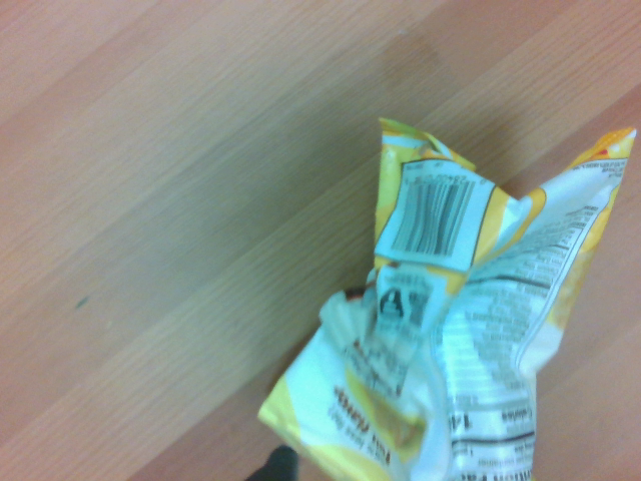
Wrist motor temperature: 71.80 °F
Query: does the black-and-white barcode at pixel [438, 216] sit further than 400 mm away from the lens
Result: No.
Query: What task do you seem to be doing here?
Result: I seem to be reaching for a crumpled snack package, perhaps to pick it up.
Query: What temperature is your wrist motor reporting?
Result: My wrist motor is reporting 71.80 °F.
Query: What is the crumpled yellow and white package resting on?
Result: A wooden surface
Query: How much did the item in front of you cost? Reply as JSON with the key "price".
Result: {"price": "can't tell from the photo"}
